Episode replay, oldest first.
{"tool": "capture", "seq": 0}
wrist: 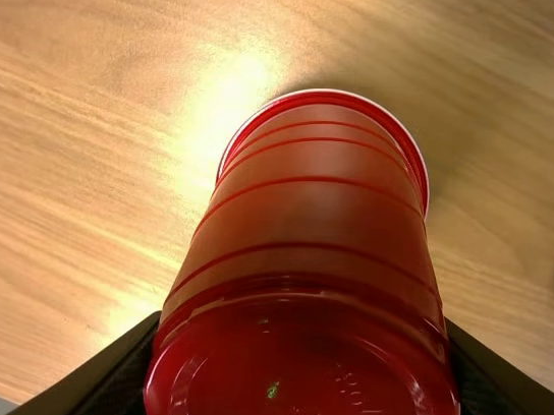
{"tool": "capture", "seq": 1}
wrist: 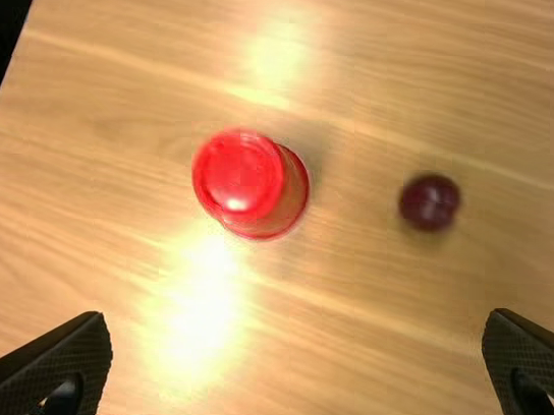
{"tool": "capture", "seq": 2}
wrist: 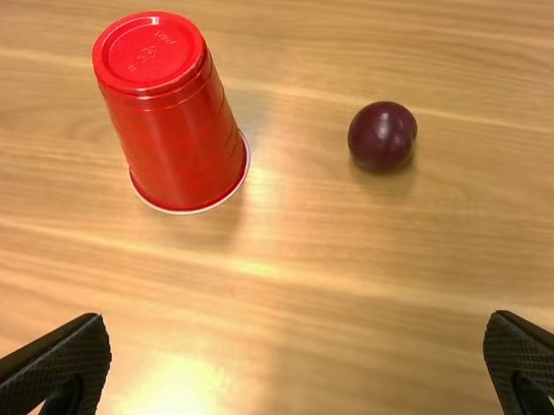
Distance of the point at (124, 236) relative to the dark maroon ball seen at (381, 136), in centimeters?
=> around 19.7 cm
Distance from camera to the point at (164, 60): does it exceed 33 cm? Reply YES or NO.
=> NO
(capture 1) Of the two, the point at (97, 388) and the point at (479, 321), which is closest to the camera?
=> the point at (97, 388)
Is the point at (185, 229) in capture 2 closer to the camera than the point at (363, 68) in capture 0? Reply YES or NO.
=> NO
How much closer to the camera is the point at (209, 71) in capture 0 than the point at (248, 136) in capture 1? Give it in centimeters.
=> 8.6 cm
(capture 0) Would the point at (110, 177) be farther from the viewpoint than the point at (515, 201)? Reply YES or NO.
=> YES
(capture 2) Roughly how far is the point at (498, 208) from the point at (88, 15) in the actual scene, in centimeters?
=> around 41.5 cm
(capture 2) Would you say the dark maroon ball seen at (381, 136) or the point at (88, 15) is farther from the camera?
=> the point at (88, 15)
